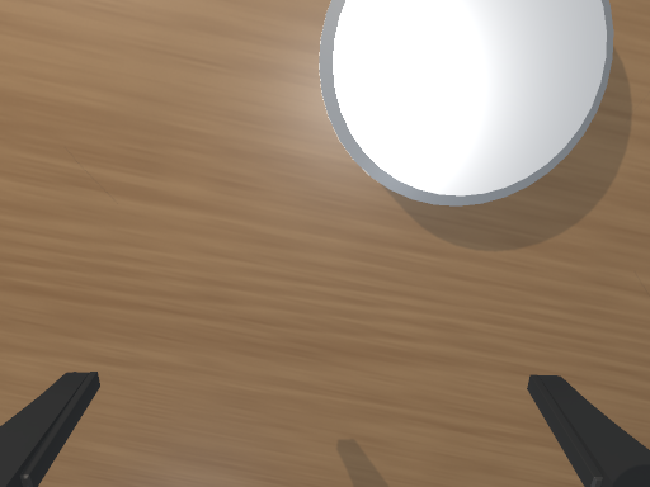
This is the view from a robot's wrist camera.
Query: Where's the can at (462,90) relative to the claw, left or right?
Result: right
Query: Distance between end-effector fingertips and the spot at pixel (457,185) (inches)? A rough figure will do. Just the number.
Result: 3
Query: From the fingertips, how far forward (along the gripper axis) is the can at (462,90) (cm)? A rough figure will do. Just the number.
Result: 6
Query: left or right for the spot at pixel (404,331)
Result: right
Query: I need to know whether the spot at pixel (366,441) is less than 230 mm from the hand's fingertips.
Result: yes
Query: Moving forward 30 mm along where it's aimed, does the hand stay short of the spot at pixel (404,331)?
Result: yes
